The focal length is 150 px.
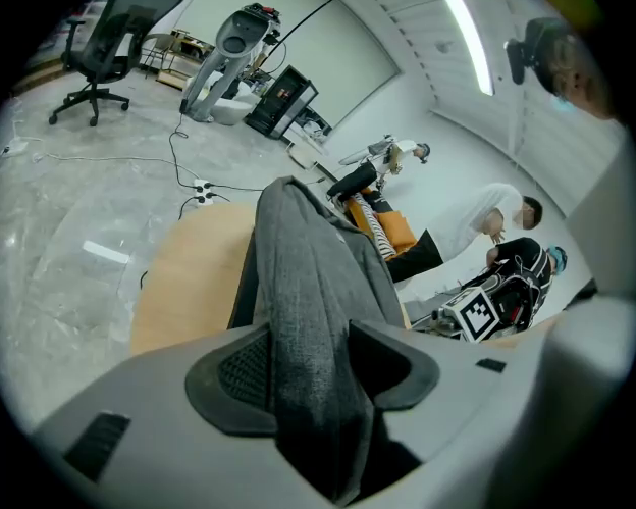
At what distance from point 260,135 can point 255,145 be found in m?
0.48

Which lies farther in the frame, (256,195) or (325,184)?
(325,184)

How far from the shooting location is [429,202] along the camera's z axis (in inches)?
72.28

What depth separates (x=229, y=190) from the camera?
0.88 metres

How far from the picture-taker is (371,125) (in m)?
2.10

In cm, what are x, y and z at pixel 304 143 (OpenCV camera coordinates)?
(-19.5, -163.0, 194.7)

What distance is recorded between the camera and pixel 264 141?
168.3cm

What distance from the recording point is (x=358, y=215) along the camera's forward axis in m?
1.92

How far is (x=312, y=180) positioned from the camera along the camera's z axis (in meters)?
2.10

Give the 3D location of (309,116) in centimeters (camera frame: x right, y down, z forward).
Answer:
(-13.6, -234.3, 207.6)

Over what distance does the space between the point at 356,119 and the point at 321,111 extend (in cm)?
60.4

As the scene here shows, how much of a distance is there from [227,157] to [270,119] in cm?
130.8

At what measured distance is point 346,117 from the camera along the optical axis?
2136 mm

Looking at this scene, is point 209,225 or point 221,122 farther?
point 221,122

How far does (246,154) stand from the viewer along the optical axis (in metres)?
1.22

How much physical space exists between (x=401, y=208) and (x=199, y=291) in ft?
8.35

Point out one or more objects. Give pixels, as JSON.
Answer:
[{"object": "backpack", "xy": [307, 291]}]

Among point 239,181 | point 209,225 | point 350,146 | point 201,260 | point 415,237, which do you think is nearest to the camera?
point 201,260
